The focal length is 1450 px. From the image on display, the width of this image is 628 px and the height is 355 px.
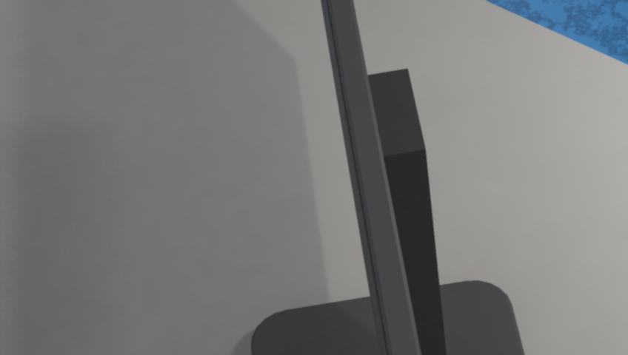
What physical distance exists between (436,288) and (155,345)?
0.284 m

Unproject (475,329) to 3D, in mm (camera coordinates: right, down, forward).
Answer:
(102, 96, 918)

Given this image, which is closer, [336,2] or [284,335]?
[336,2]

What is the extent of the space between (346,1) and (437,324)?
1.065ft

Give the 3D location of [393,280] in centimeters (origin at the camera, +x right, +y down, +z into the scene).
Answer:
(2.1, 2.7, 38.1)

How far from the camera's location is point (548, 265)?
37.70 inches

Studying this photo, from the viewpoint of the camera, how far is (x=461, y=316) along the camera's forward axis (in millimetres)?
926

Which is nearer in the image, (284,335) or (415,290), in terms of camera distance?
(415,290)

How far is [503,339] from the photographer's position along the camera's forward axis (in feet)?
2.986

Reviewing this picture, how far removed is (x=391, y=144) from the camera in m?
0.661

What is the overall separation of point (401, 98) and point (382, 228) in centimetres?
29.2

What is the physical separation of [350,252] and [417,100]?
15.1 cm

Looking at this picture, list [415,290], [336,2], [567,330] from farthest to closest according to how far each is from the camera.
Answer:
[567,330] → [415,290] → [336,2]

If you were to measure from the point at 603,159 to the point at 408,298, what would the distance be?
2.181 feet

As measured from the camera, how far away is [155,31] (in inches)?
46.11

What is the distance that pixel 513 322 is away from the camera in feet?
3.012

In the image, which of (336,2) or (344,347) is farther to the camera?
(344,347)

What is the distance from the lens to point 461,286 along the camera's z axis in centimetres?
94.2

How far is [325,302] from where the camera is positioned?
960 millimetres

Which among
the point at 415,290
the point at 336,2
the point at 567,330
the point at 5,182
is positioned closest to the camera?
the point at 336,2

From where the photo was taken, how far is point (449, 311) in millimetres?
930

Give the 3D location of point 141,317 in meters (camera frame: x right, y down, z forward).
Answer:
(-0.115, 0.094, 0.971)

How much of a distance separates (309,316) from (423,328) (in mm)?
198
